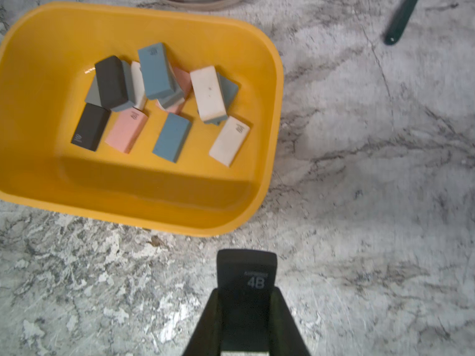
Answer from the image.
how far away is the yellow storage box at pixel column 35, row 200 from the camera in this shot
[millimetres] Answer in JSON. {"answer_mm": 162}
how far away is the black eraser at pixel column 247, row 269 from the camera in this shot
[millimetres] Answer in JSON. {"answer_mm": 82}
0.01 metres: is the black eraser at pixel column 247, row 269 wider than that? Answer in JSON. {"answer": true}
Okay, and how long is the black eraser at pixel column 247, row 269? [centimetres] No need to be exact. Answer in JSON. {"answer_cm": 4}
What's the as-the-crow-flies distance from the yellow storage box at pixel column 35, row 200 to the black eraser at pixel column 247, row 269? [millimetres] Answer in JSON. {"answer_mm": 183}
